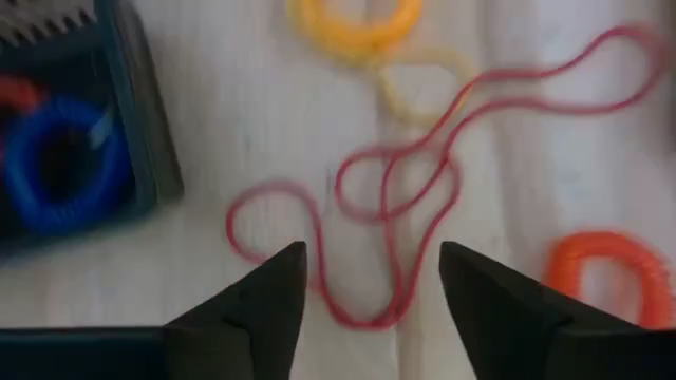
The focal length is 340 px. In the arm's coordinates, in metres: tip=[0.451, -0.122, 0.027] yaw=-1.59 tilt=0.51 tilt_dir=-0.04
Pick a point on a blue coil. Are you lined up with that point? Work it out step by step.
Blue coil: at (63, 168)
Spot straight below the gripper: (365, 252)
Gap right in the picture ≈ -0.123 m
Gap up in the picture ≈ 0.034 m
Picture right, in the arm's axes = (cos(yaw), sin(yaw)) = (cos(-1.59), sin(-1.59)) = (-0.019, -1.000)
Picture up, in the arm's axes = (-sin(yaw), cos(yaw)) = (1.000, -0.019)
Move = gap right × picture right + gap up × picture up = -0.123 × (-0.019, -1.000) + 0.034 × (1.000, -0.019) = (0.036, 0.122) m
New position = tip + move = (0.451, -0.122) + (0.036, 0.122) = (0.487, 0.000) m
Distance to move = √(0.036² + 0.122²) = 0.127 m
Lined up (within 0.02 m)? 0.127 ≥ 0.02, so no
